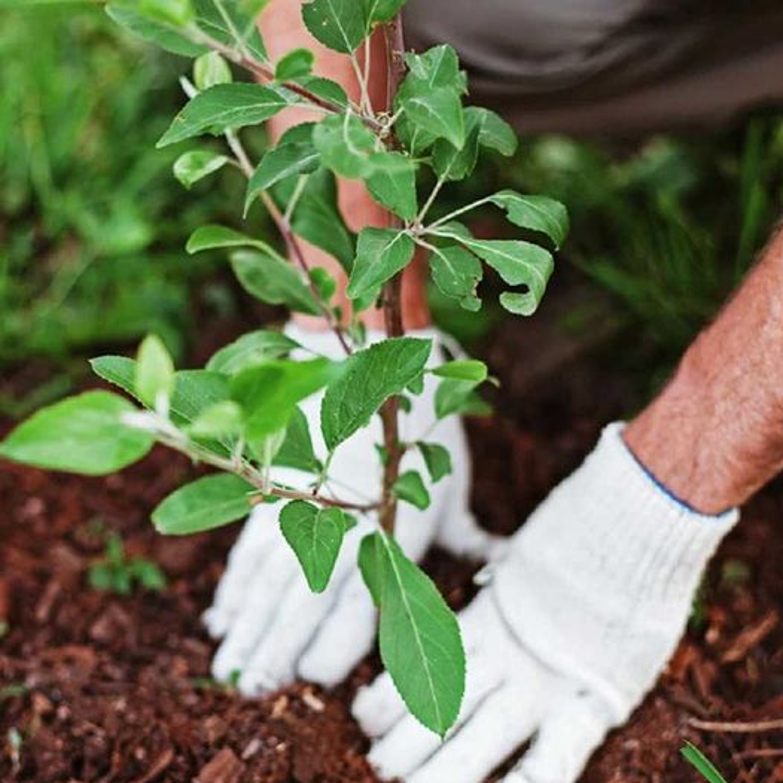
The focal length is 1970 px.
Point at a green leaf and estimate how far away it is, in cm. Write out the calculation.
Location: (414, 633)
Endpoints: (377, 533), (448, 728)
Apparent size = sqrt((448 - 377)^2 + (728 - 533)^2) = 208 px
True size: about 9.2 cm
Distance = focal length * true size / apparent size = 1970 * 9.2 / 208 = 87.1 cm
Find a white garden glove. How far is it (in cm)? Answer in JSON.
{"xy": [558, 639], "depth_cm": 103.9}
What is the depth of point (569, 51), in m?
1.190
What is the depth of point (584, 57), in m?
1.194
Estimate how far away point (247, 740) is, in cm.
103.1
